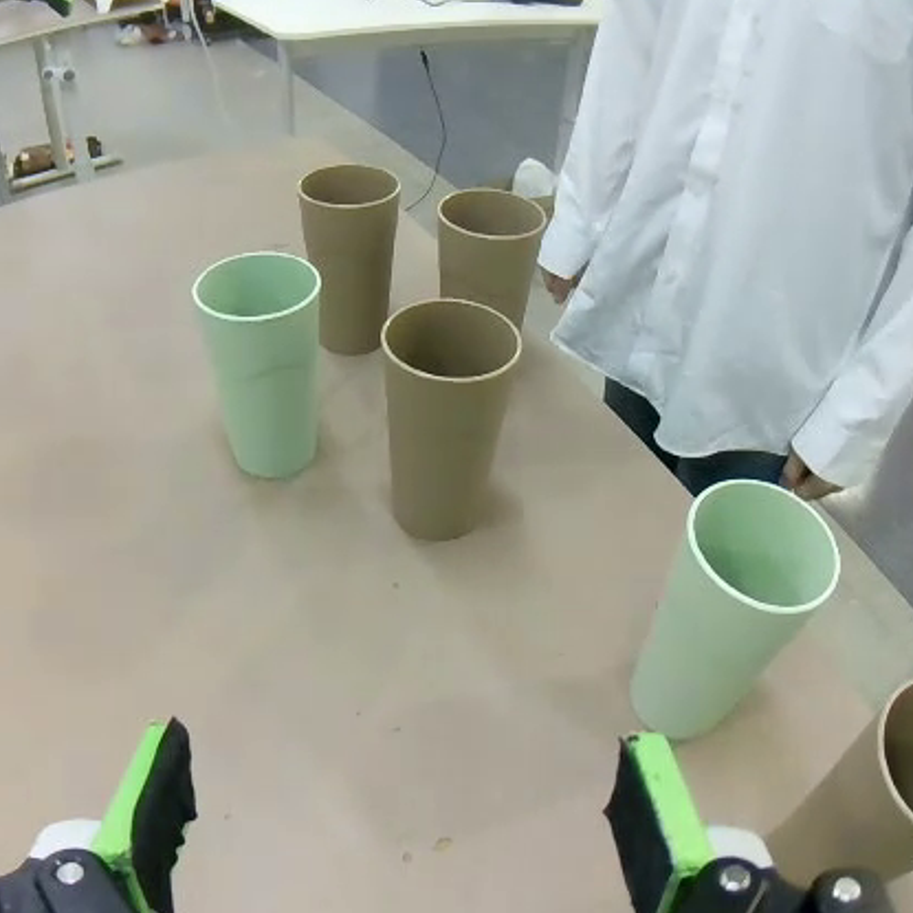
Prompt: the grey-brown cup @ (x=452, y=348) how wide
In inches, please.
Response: 2.8

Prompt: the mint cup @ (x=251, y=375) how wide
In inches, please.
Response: 2.9

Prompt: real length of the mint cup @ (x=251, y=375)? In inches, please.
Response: 6.7

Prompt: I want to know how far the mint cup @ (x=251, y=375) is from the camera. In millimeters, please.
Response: 534

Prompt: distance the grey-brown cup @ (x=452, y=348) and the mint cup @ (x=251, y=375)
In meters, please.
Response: 0.138

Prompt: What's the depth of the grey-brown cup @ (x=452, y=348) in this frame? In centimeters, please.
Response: 52.9

